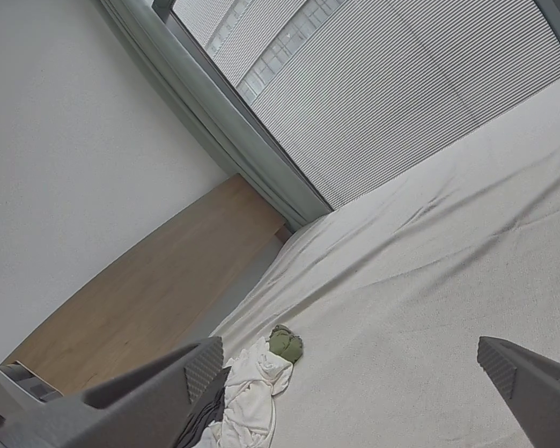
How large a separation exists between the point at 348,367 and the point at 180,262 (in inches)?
37.09

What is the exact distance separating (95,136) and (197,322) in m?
0.982

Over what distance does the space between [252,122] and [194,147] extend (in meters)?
0.372

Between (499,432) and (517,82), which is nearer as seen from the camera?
(499,432)

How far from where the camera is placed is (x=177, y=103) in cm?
147.7

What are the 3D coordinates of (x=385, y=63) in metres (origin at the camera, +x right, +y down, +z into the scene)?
(0.412, -0.667, 0.974)

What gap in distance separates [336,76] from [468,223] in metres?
0.960

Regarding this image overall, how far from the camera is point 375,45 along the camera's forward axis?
0.959 m

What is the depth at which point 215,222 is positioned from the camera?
136.7cm

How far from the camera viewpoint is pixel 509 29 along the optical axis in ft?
2.095

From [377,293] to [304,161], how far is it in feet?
3.476

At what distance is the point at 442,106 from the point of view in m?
0.932

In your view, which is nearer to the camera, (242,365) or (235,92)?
(242,365)

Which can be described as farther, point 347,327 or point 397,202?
point 397,202

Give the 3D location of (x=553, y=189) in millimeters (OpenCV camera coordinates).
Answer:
(435, -50, 306)

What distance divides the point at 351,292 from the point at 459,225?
27.5cm

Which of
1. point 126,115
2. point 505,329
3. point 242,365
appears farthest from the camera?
point 126,115

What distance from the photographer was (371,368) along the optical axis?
376mm

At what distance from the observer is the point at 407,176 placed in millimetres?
955

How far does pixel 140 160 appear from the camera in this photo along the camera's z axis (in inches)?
52.67

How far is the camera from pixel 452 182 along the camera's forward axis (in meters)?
0.626

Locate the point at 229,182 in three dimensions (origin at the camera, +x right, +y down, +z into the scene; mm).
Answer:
(-277, -219, 1514)

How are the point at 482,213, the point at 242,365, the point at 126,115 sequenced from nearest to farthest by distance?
1. the point at 482,213
2. the point at 242,365
3. the point at 126,115
